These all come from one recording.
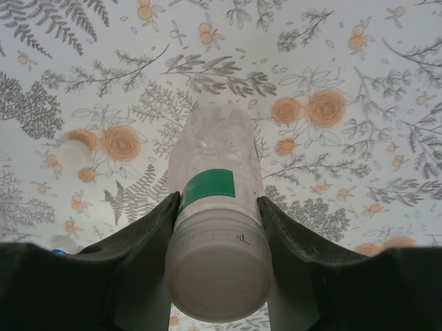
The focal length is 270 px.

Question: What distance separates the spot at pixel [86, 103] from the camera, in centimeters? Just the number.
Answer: 27.0

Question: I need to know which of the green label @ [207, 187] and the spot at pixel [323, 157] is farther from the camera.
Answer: spot at pixel [323, 157]

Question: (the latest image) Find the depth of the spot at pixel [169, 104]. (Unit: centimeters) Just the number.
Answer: 27.2

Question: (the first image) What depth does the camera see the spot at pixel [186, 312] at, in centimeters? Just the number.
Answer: 10.3

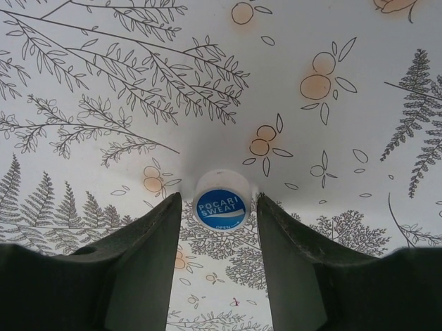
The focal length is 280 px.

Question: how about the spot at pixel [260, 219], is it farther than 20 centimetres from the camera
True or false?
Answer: False.

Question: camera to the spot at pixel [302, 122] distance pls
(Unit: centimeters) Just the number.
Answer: 12.7

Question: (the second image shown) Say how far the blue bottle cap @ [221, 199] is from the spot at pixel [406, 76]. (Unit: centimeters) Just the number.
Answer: 9.6

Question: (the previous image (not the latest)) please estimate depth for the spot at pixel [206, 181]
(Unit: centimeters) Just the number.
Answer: 13.2

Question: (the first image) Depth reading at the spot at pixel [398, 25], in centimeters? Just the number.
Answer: 24.7

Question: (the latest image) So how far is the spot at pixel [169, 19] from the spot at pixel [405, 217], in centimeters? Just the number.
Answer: 15.1

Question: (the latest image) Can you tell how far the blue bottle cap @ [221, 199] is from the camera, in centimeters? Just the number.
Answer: 13.4

